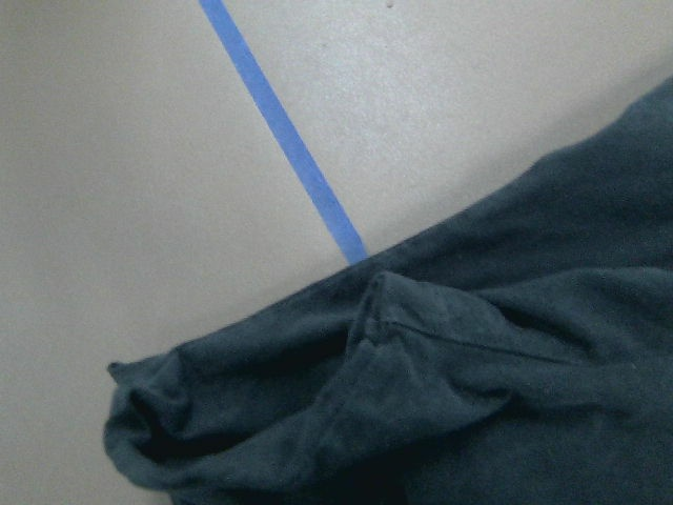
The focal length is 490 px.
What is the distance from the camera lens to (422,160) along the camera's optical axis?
21.1 cm

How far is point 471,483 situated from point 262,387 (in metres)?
0.08

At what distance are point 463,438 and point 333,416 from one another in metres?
0.05

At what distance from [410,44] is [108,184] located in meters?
0.15

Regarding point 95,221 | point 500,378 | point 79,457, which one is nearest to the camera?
point 500,378

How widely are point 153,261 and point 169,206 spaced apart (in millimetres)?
25

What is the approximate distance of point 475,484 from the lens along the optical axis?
159 mm

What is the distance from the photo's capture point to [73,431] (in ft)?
0.64

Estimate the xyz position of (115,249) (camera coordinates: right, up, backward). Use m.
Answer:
(-0.097, 0.000, -0.213)

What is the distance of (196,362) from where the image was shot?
17.6 centimetres

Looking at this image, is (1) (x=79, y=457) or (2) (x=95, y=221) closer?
(1) (x=79, y=457)

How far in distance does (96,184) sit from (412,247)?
0.478ft

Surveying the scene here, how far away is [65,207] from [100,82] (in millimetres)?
64

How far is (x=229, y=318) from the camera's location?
0.658ft

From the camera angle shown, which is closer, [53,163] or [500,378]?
[500,378]

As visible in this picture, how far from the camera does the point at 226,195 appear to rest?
0.704 feet

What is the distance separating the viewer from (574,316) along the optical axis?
0.17m

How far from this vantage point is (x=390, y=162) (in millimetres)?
212

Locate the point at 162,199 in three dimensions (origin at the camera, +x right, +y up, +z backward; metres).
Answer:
(-0.078, 0.023, -0.217)

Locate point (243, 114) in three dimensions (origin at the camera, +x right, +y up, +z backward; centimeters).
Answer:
(-4.3, 6.3, -22.4)

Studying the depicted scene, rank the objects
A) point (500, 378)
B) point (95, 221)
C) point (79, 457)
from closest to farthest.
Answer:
point (500, 378) → point (79, 457) → point (95, 221)

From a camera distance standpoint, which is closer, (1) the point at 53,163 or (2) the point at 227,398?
(2) the point at 227,398

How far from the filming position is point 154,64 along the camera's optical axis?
23.4cm
